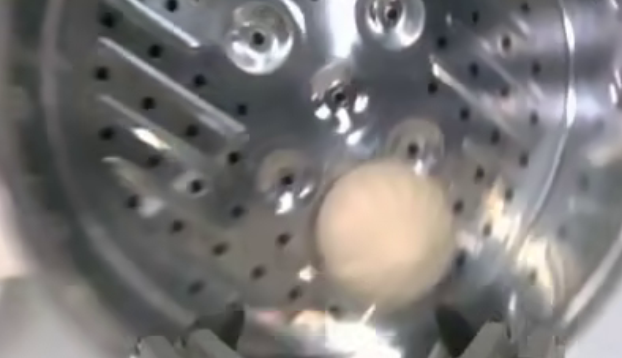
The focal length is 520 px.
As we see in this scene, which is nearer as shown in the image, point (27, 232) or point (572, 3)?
point (27, 232)

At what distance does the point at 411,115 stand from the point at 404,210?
6.3 cm

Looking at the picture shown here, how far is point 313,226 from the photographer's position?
0.930 ft

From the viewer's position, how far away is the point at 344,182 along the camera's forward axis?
0.259 m

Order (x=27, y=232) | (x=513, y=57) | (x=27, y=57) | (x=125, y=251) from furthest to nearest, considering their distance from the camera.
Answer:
(x=513, y=57) → (x=125, y=251) → (x=27, y=57) → (x=27, y=232)

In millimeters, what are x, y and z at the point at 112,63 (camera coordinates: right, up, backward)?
(-93, 54, -251)

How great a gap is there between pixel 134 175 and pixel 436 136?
0.162 meters

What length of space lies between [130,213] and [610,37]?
0.871ft

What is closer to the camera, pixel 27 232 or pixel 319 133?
pixel 27 232

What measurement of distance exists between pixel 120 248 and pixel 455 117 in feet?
0.630

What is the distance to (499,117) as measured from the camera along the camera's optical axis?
29.8 cm

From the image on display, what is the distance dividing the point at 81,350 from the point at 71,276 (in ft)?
0.823

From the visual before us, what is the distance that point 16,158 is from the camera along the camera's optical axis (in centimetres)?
18.9

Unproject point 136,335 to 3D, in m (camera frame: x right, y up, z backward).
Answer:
(-0.080, -0.071, -0.236)

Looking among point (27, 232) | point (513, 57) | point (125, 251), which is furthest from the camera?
point (513, 57)

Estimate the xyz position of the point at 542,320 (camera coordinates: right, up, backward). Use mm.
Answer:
(115, -70, -250)

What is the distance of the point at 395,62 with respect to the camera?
0.280 metres

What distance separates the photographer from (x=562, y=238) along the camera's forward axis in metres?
0.275

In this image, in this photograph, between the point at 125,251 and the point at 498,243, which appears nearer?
the point at 125,251

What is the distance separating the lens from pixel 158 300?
0.263m

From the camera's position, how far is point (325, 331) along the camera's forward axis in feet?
0.932

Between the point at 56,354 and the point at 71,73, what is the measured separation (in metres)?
0.266

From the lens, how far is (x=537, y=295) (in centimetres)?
26.4
